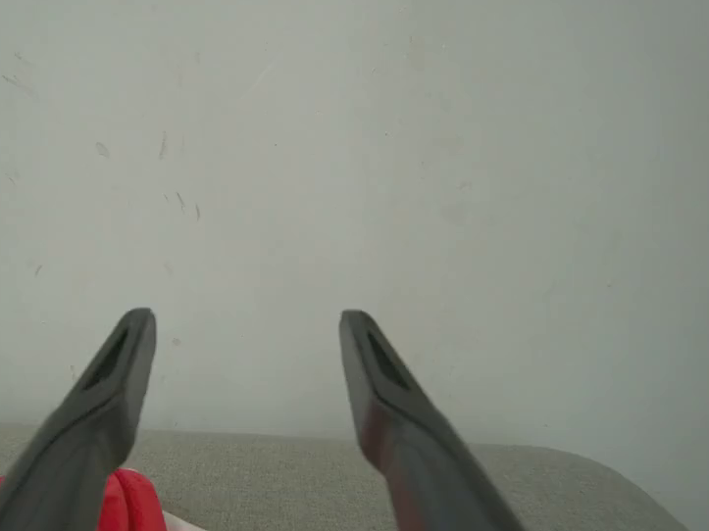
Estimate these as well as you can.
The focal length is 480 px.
<question>Please tell me the depth of the point at (532, 362) as seen from the camera. A rough figure will do. Reply in plain English.</question>
<answer>The point at (532, 362) has a depth from the camera of 605 millimetres.</answer>
<question>Estimate the camera's range to the point at (535, 452). A rough figure will do. Reply in plain English.</question>
<answer>In this image, the depth of the point at (535, 452) is roughly 523 millimetres.</answer>
<question>distance camera the point at (168, 398)
A rough figure will do. Reply in plain English.</question>
<answer>The point at (168, 398) is at a depth of 551 millimetres.</answer>
<question>Estimate the camera's range to the point at (486, 237). A rough figure will do. Reply in plain English.</question>
<answer>The camera is separated from the point at (486, 237) by 552 millimetres.</answer>
<question>What depth would a depth sensor at the camera report for the point at (470, 245)? A rough figure will do. Reply in plain English.</question>
<answer>From the viewpoint of this photo, the point at (470, 245) is 552 millimetres away.</answer>
<question>Compute the depth of the point at (548, 58) in camera coordinates. A rough figure will do. Reply in plain English.</question>
<answer>In camera coordinates, the point at (548, 58) has a depth of 510 millimetres.</answer>
<question>What's the camera's distance to the point at (244, 235)? A rough figure will do. Reply in plain English.</question>
<answer>In camera coordinates, the point at (244, 235) has a depth of 509 millimetres.</answer>
